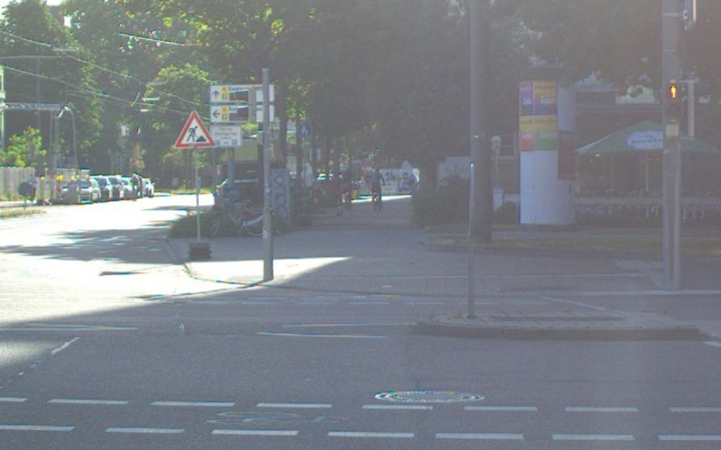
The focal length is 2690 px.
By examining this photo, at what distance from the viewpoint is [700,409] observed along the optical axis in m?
18.3

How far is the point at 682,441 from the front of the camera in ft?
53.3

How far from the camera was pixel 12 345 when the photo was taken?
2383cm

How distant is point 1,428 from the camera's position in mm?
16550

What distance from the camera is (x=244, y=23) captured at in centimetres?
7948

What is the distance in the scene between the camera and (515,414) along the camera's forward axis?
1802cm

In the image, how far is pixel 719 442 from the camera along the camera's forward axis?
641 inches

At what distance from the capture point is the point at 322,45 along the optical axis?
76.6m

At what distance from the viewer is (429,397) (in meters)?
19.1
